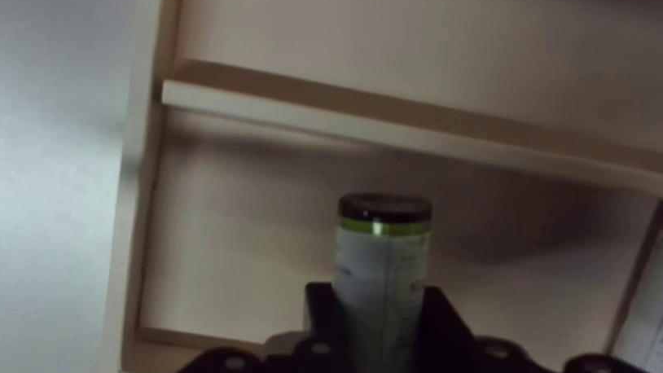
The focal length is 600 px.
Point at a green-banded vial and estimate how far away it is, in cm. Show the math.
Pixel: (383, 275)
Opposite edges: (344, 307), (419, 314)
Size in pixels = √((419 - 344)² + (314 - 307)²) = 75 px
Real size ≈ 2.0 cm
Depth = focal length × real size / size in pixels = 600 × 2.0 / 75 = 16.0 cm
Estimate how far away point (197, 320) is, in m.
0.216
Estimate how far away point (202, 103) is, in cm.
17.6
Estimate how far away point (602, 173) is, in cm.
19.1
